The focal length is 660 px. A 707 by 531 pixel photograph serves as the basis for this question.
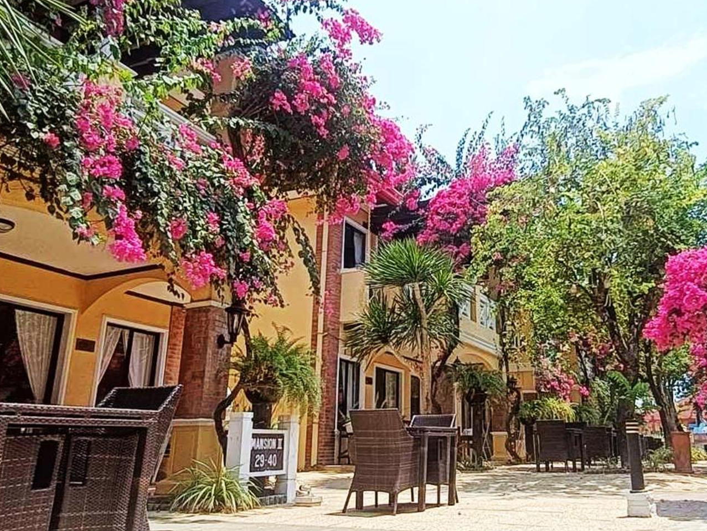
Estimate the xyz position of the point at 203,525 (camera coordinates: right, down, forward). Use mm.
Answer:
(-1296, 2262, 5836)

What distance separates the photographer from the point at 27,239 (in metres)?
8.09

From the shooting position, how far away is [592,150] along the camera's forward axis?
49.2 ft

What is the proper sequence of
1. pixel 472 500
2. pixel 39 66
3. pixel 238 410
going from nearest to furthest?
pixel 39 66, pixel 472 500, pixel 238 410

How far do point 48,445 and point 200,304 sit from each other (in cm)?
469

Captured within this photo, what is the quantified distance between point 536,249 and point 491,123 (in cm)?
635

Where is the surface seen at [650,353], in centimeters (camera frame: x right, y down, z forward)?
(578, 171, 1231)

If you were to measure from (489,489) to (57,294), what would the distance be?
655 cm

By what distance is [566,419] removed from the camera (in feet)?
48.7

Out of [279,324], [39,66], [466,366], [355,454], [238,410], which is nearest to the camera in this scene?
[39,66]

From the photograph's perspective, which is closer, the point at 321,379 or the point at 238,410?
the point at 238,410

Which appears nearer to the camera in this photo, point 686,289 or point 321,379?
point 686,289

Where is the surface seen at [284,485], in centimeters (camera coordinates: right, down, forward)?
(-80, 259, 779)

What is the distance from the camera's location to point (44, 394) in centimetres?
930

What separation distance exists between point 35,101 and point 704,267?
725 centimetres

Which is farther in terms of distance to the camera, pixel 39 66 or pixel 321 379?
pixel 321 379

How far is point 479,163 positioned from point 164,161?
13041 millimetres

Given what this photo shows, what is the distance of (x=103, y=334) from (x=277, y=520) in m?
5.05

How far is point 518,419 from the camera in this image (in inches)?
624

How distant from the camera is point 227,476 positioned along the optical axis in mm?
7089

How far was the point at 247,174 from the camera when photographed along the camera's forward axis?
6.28 m

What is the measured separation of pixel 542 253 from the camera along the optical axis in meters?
12.6

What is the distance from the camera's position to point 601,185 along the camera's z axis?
501 inches
